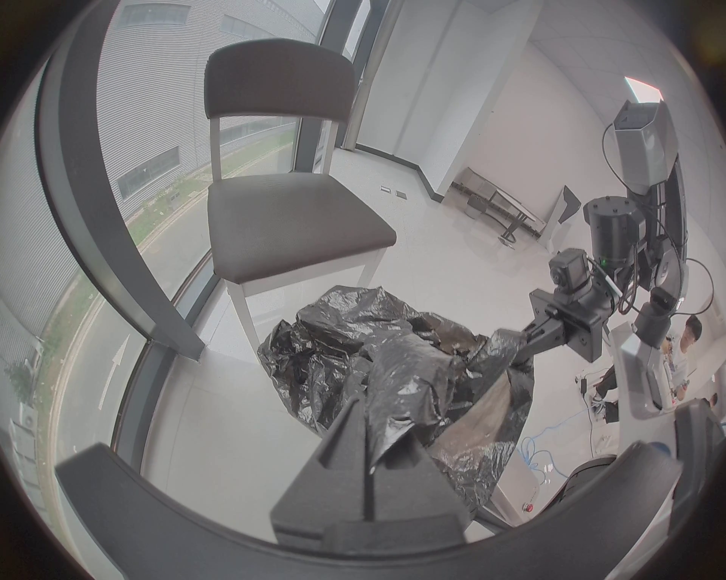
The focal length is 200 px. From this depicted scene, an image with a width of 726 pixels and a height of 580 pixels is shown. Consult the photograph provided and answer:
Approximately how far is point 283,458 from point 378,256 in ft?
2.04

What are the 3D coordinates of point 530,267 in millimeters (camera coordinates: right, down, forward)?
(2051, -287, 1931)

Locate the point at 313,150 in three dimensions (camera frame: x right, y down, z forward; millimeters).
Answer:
(-380, -1094, 1291)

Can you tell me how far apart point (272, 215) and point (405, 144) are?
3.23 metres

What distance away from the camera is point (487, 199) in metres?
2.78

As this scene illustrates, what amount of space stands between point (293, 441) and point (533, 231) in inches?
184.04

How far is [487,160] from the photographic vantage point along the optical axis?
2.39 meters

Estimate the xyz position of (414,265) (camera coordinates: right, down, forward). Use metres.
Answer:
(0.313, -0.154, 1.150)

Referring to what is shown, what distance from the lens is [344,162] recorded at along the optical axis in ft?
6.73

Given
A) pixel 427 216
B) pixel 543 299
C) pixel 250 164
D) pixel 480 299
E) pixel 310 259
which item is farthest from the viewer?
pixel 427 216

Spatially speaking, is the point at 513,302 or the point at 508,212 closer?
the point at 513,302

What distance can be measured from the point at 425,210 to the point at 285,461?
2.06m

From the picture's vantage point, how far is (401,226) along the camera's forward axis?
1.41 metres

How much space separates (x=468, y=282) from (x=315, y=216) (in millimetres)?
1178

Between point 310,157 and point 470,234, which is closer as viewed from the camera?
point 310,157

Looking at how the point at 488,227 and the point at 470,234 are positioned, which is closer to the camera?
the point at 470,234

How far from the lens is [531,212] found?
2.77 m

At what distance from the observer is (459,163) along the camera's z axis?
69.52 inches

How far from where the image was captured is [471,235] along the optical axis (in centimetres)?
180.2

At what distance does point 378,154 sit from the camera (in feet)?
9.00

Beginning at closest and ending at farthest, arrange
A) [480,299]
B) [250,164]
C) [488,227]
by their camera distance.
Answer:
[250,164] < [480,299] < [488,227]

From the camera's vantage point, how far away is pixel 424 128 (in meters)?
2.37

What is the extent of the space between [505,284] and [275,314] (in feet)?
5.52
